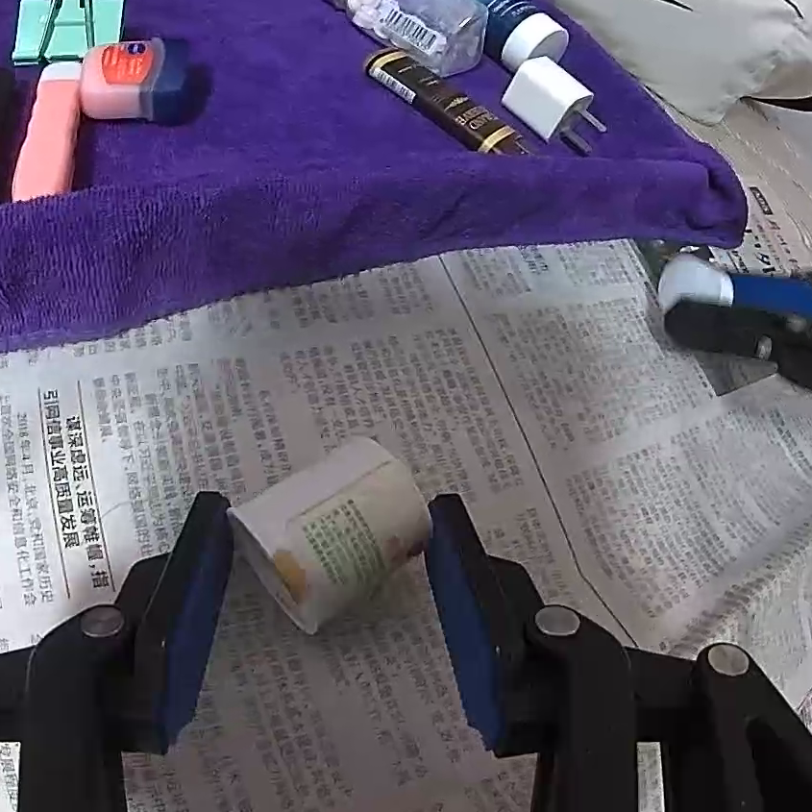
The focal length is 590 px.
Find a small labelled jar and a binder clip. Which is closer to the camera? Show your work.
Small labelled jar: pixel (336, 539), depth ~ 10.1 cm
Binder clip: pixel (69, 25), depth ~ 17.9 cm
Compare the depths: 10.1 < 17.9
Closer to the camera: small labelled jar
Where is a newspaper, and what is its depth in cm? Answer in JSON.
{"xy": [240, 382], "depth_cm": 14.6}
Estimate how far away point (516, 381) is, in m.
0.168
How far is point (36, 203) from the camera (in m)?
0.112
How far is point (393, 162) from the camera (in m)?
0.146
